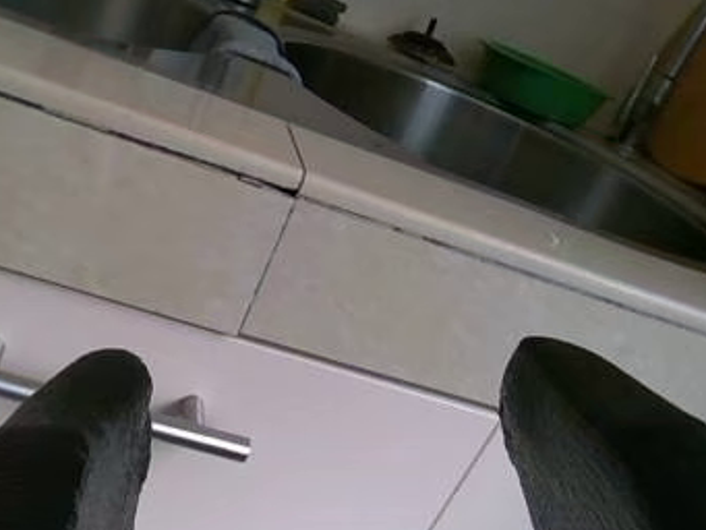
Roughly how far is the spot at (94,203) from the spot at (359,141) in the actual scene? 0.155m
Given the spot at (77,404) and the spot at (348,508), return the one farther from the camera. The spot at (348,508)
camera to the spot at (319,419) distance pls 0.394m
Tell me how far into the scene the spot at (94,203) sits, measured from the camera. 0.324m
